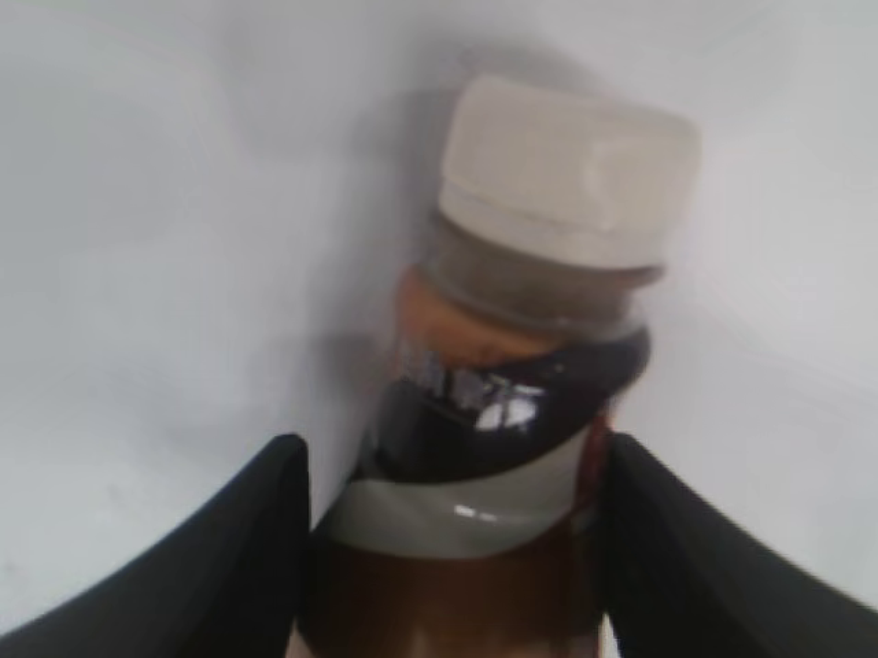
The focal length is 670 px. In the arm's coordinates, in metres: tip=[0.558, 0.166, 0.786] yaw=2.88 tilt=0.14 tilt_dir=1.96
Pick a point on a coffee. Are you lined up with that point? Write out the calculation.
Coffee: at (508, 398)
Where the gripper would land: (453, 484)
Offset right in the picture ~ 0.005 m
Offset up in the picture ~ 0.031 m
Picture right, in the arm's axes = (cos(yaw), sin(yaw)) = (cos(2.88), sin(2.88)) = (-0.966, 0.259)
Picture up, in the arm's axes = (-sin(yaw), cos(yaw)) = (-0.259, -0.966)
Move = offset right * picture right + offset up * picture up = 0.005 * (-0.966, 0.259) + 0.031 * (-0.259, -0.966) = (-0.013, -0.029) m
New position = tip + move = (0.558, 0.166) + (-0.013, -0.029) = (0.545, 0.137) m
Distance to move = sqrt((-0.013)**2 + (-0.029)**2) = 0.032 m
Lined up (within 0.02 m)? 0.032 >= 0.02, so no
